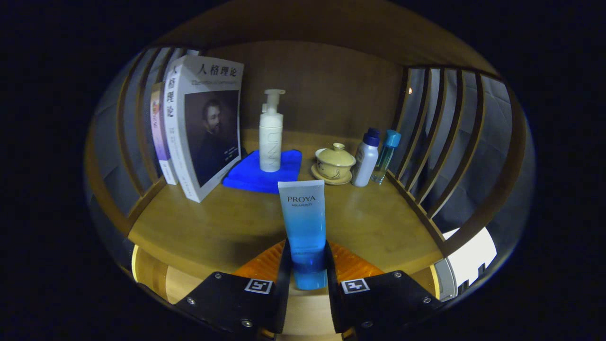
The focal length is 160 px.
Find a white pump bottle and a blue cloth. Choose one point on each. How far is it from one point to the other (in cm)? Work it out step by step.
White pump bottle: at (270, 122), depth ≈ 25.0 cm
Blue cloth: at (247, 178), depth ≈ 26.5 cm
Difference across the image ≈ 12.0 cm
Depth difference = 26.5 - 25.0 = 1.5 cm
Total distance = √(difference across the image² + depth difference²) = √(12.0² + 1.5²) = 12.1 cm
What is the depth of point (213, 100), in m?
0.18
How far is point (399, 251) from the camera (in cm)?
17.3
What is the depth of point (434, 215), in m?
0.21
